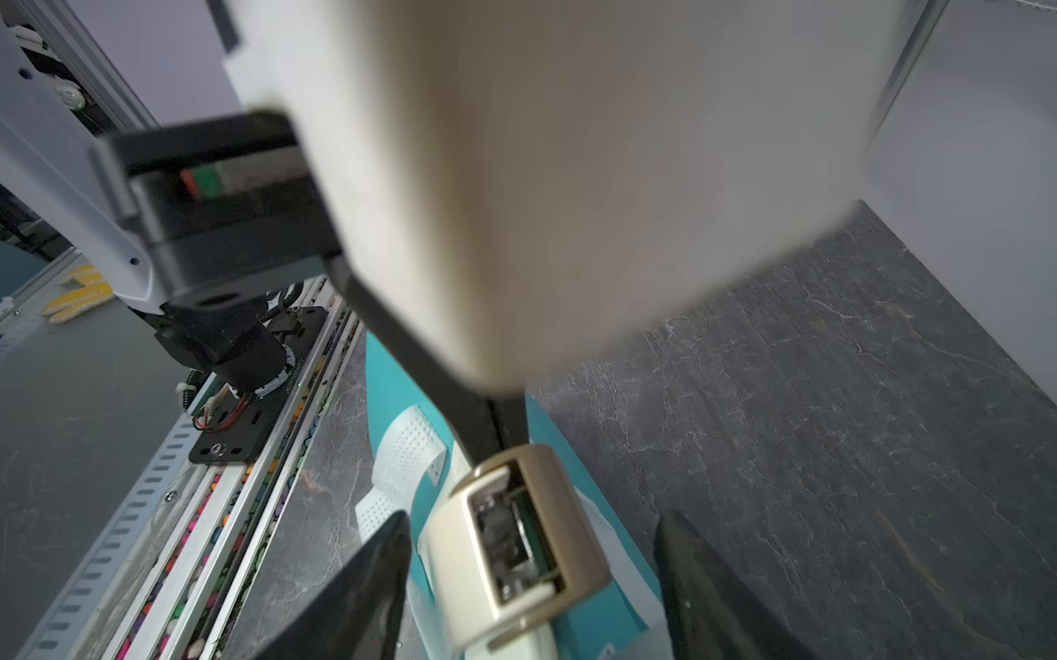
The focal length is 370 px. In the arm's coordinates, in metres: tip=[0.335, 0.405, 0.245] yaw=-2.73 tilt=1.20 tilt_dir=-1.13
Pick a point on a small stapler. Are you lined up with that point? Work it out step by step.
Small stapler: pixel (515, 549)
Where the gripper would land if lowered straight down: (562, 627)
Offset right in the image ≈ -0.002 m
Offset up in the image ≈ -0.007 m, ignoring height (the point only appears above the landing spot because of the viewpoint)
Image right, in the arm's axes = (cos(yaw), sin(yaw)) = (cos(-2.73), sin(-2.73)) = (-0.916, -0.400)
Image up, in the arm's axes = (-sin(yaw), cos(yaw)) = (0.400, -0.916)
Move = offset right × image right + offset up × image up = -0.002 × (-0.916, -0.400) + (-0.007) × (0.400, -0.916) = (-0.001, 0.007) m
Goal = tip + move = (0.335, 0.405) + (-0.001, 0.007) = (0.334, 0.412) m
Distance to move = √((-0.001)² + 0.007²) = 0.007 m
Lined up (within 0.02 m)? 0.007 < 0.02, so yes
